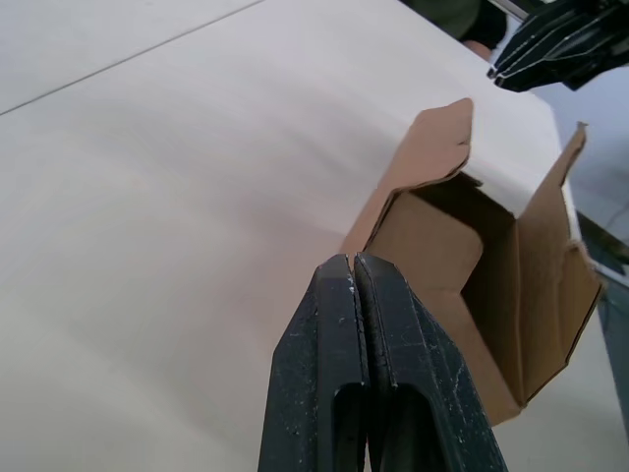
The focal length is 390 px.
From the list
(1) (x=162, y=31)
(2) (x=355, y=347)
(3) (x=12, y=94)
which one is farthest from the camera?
(1) (x=162, y=31)

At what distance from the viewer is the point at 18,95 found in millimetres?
198

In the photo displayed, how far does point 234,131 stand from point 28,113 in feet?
0.354

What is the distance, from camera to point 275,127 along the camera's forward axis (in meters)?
0.266

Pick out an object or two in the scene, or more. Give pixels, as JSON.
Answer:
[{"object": "box", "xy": [491, 285]}]

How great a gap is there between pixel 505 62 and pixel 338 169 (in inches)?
4.83

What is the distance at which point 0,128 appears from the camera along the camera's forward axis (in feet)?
0.596

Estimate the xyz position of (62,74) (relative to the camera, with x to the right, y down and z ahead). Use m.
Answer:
(-0.145, -0.094, 0.220)

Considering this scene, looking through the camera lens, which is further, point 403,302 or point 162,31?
point 162,31

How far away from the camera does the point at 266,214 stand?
0.211 m

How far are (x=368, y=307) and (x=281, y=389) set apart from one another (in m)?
0.022

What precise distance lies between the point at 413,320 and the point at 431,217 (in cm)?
10.6

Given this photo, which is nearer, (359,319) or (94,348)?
(359,319)

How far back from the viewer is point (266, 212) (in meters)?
0.212

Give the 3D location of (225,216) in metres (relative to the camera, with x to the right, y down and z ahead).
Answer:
(-0.046, -0.010, 0.200)

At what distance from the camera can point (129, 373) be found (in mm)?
135

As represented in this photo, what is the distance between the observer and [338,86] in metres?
0.341

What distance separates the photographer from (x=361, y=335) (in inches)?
2.53
